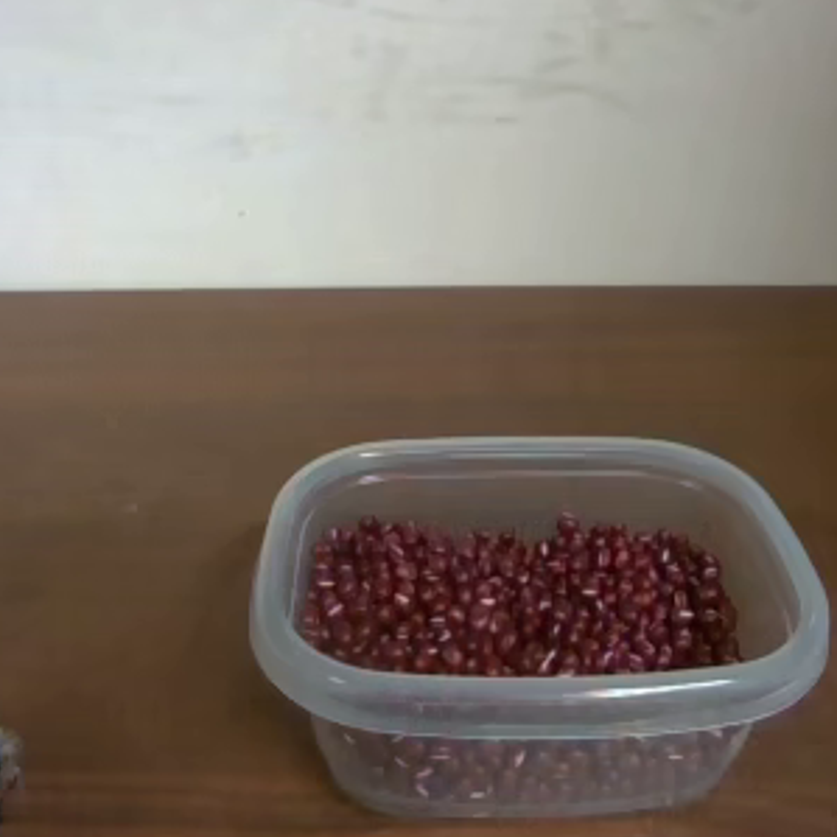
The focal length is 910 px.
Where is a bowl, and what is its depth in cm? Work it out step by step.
Position in the image: (460, 746)
Edges: (253, 628), (827, 628)
Span in the image = 827 - 253 = 574 px
Physical span ~ 15.3 cm
Distance = focal length * physical span / span in the image = 910 * 15.3 / 574 = 24.3 cm
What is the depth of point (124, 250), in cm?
60.3
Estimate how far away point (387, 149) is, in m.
0.581
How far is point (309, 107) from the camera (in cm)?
56.5
